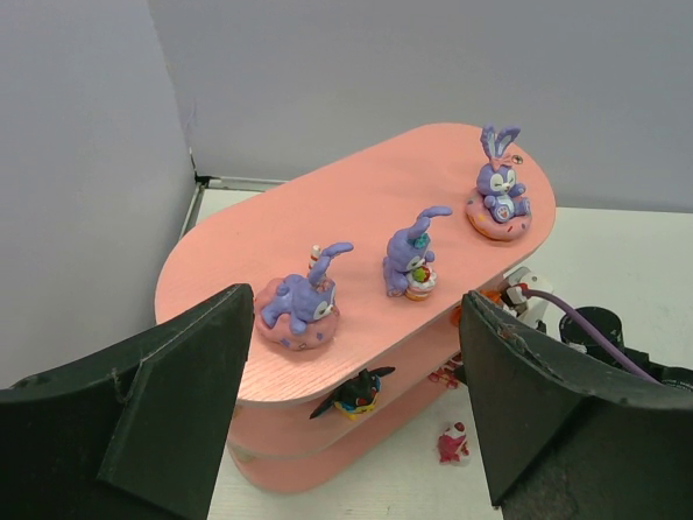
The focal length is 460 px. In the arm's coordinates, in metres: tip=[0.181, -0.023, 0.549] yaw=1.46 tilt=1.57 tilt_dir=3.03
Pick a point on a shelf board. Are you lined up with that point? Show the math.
Shelf board: pixel (268, 431)
Spot straight below the gripper: (336, 456)
Error right in the image ≈ -0.066 m
Error up in the image ≈ 0.057 m
Image right, in the arm's axes = (cos(yaw), sin(yaw)) = (cos(1.46), sin(1.46)) = (0.111, 0.994)
Image up, in the arm's axes = (-sin(yaw), cos(yaw)) = (-0.994, 0.111)
Move = error right × image right + error up × image up = -0.066 × (0.111, 0.994) + 0.057 × (-0.994, 0.111) = (-0.064, -0.059) m
Goal = tip + move = (0.181, -0.023) + (-0.064, -0.059) = (0.117, -0.082) m
Distance to move = √((-0.064)² + (-0.059)²) = 0.087 m
Lined up (within 0.02 m)? 0.087 ≥ 0.02, so no
